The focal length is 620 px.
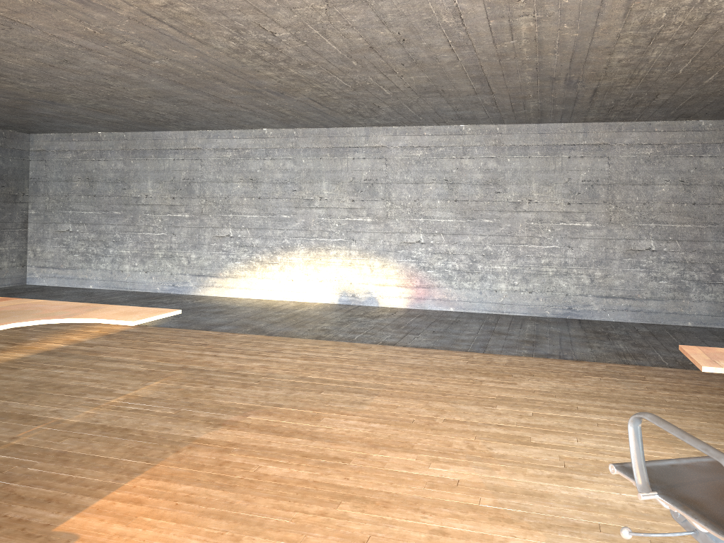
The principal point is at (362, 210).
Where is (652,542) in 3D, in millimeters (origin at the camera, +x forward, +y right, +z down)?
(2367, 1101, 1258)

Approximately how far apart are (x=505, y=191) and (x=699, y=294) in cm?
272

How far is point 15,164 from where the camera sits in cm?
1049

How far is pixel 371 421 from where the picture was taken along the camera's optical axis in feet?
12.2

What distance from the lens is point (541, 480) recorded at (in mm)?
2910

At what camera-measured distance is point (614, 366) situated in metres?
5.23

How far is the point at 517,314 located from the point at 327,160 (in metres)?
3.48

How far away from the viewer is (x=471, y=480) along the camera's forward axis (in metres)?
2.89

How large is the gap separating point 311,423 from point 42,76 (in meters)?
4.54

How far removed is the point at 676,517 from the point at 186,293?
887 centimetres

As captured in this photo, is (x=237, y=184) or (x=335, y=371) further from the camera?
(x=237, y=184)

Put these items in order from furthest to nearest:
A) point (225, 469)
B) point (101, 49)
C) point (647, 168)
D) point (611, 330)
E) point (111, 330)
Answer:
point (647, 168), point (611, 330), point (111, 330), point (101, 49), point (225, 469)

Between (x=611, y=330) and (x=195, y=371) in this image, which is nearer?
(x=195, y=371)

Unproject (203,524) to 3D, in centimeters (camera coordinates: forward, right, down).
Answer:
(243, -62, 122)

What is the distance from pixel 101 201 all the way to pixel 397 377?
24.3 ft

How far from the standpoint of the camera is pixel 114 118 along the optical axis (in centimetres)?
875

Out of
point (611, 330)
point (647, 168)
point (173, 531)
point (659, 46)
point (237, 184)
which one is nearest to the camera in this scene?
point (173, 531)

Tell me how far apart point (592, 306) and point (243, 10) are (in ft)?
20.3

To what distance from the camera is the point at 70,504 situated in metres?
2.58

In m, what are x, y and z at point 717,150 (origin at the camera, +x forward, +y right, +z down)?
(7.80, 4.45, -0.75)

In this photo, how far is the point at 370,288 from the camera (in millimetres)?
9039

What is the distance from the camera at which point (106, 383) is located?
4388 millimetres

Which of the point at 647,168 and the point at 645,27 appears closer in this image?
the point at 645,27
